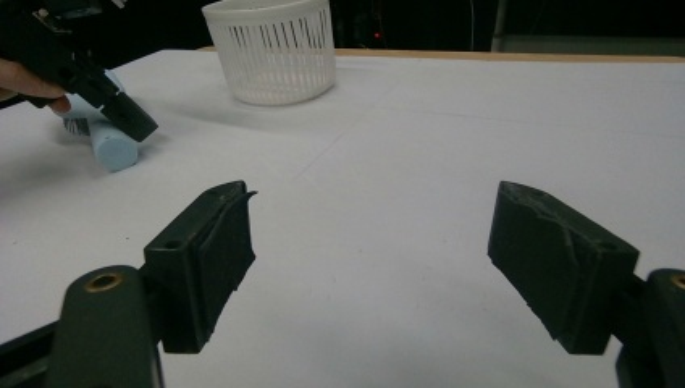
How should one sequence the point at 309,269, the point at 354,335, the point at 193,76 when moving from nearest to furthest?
the point at 354,335
the point at 309,269
the point at 193,76

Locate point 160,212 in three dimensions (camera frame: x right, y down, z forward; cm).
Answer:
(-12.5, 1.3, 24.1)

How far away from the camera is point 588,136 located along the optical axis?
0.252 metres

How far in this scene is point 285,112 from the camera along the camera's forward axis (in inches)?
14.04

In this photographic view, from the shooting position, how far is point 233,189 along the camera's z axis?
0.090 meters

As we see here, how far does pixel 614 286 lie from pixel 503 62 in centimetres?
39.3

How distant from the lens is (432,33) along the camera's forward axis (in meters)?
1.663

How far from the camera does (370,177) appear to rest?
0.245 metres

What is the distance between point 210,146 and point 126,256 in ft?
0.436

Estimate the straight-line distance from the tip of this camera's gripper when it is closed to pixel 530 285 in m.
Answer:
0.049

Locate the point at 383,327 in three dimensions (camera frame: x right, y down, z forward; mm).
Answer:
(18, 58, 152)

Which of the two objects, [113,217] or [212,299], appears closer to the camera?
[212,299]

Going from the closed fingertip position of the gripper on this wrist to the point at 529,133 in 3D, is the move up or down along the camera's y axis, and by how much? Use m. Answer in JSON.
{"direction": "up", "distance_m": 0.053}

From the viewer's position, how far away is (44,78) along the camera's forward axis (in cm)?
25.1

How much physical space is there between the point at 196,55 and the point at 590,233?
651mm

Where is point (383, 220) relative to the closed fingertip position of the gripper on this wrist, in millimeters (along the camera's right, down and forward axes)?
(16, 9, 95)

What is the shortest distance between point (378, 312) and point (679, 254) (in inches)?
5.69

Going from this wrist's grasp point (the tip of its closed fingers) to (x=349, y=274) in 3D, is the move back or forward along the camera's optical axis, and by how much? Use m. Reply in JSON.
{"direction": "forward", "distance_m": 0.066}

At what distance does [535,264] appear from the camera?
0.080 metres

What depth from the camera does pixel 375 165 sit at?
0.838 ft

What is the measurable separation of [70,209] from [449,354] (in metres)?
0.278

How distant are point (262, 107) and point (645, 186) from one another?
32.5 centimetres

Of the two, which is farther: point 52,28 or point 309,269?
point 52,28

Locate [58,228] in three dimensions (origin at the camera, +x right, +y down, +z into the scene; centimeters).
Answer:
(-19.5, 2.4, 24.1)

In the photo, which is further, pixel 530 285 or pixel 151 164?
pixel 151 164

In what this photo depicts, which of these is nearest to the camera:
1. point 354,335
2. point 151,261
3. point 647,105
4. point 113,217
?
point 151,261

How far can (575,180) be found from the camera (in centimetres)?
21.5
